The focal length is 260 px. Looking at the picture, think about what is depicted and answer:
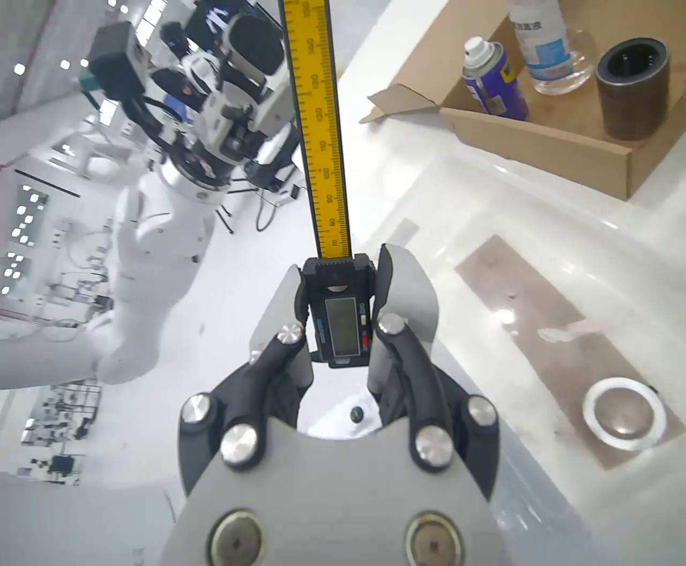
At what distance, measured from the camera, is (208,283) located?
129.26 inches

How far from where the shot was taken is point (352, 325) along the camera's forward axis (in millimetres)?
124

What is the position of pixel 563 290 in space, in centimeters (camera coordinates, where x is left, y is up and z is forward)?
(-19.9, -1.6, 22.4)

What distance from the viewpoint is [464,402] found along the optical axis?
69 millimetres

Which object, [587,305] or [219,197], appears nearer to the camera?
[587,305]

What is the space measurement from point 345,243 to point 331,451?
0.253 ft

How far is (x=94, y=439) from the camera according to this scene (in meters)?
3.502

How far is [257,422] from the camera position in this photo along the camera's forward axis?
0.201 ft

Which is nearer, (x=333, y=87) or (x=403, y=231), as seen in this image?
(x=333, y=87)

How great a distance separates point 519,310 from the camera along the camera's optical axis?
246 millimetres

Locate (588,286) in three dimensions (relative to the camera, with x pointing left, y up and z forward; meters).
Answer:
(-0.212, -0.012, 0.212)

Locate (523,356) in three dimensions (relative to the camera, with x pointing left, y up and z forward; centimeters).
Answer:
(-16.8, -7.8, 23.2)

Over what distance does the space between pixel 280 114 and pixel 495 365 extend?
0.997 feet

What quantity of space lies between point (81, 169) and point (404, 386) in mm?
5323

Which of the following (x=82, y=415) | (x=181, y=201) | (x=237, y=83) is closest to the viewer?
(x=237, y=83)

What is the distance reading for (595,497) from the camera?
0.168 m

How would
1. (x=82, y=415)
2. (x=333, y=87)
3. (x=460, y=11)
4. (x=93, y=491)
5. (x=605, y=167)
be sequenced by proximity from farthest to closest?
(x=82, y=415), (x=93, y=491), (x=460, y=11), (x=605, y=167), (x=333, y=87)

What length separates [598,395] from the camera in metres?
0.185

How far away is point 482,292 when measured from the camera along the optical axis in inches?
10.84

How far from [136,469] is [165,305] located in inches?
139.22

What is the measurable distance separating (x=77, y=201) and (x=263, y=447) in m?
5.428

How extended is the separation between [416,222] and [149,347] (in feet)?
1.597
